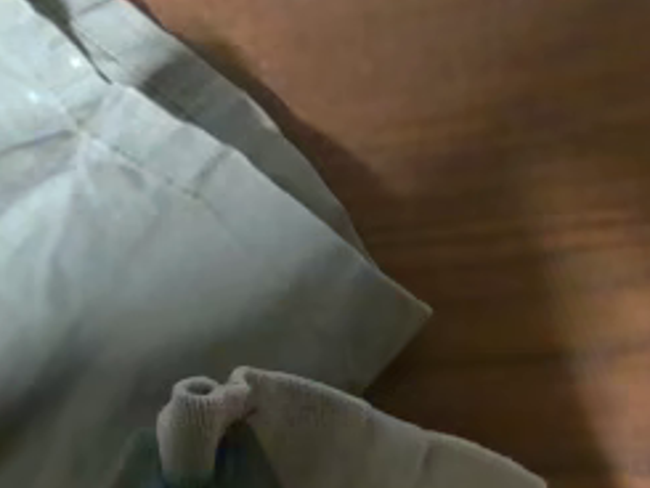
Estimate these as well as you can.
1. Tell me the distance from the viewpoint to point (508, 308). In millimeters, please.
The depth is 254 millimeters.
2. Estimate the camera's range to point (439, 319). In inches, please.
About 10.1 inches.
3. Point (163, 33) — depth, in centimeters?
The camera is 28.0 centimeters from point (163, 33).
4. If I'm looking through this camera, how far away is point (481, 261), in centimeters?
25.7 centimeters or so.
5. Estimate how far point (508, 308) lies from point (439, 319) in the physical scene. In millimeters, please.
Roughly 19 millimeters.
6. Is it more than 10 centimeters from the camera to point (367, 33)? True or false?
true
